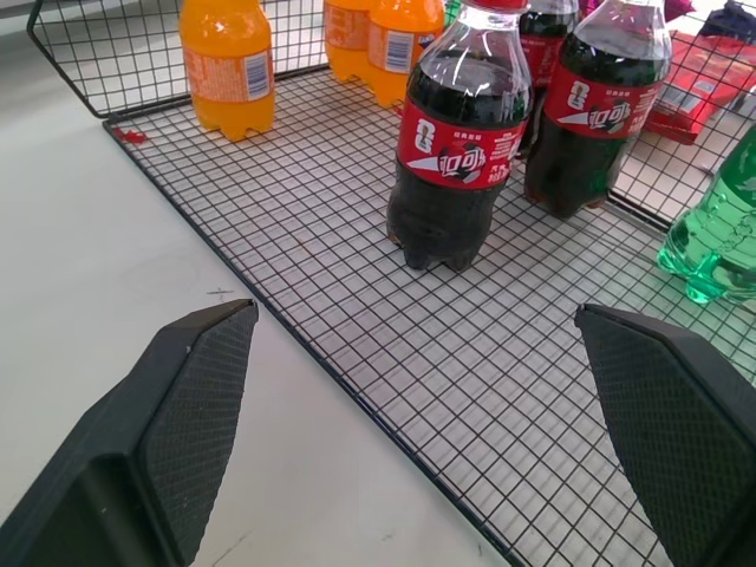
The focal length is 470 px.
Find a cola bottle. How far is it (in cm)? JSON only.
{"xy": [460, 141], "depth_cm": 22.2}
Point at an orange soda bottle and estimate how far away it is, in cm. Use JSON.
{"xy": [228, 66], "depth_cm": 31.8}
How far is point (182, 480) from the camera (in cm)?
6.6
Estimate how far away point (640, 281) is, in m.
0.305
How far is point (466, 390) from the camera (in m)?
0.236
